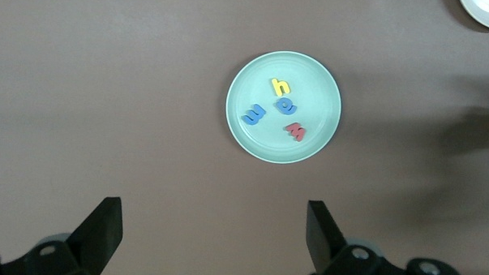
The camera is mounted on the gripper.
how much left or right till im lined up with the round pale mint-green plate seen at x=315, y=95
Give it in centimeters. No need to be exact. right by 15 cm
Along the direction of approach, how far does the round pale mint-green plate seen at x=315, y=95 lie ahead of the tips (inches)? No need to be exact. 16 in
